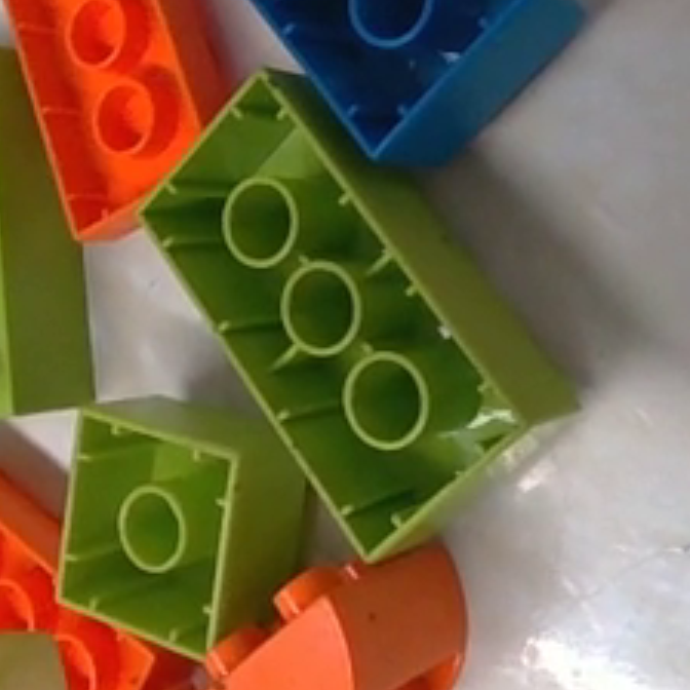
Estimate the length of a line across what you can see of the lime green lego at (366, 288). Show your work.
Actual size ≈ 3.5 cm
Opposite edges: (248, 381), (442, 230)
Size in pixels = √((442 − 248)² + (381 − 230)²) = 246 px
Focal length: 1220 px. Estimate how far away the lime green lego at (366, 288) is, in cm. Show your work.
Depth = focal length × actual size ÷ size in pixels = 1220 × 3.5 ÷ 246 = 17.4 cm
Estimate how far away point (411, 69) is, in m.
0.17
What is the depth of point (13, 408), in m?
0.20
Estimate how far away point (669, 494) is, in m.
0.17
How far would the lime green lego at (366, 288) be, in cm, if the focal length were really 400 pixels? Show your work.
Depth = focal length × actual size ÷ size in pixels = 400 × 3.5 ÷ 246 = 5.7 cm
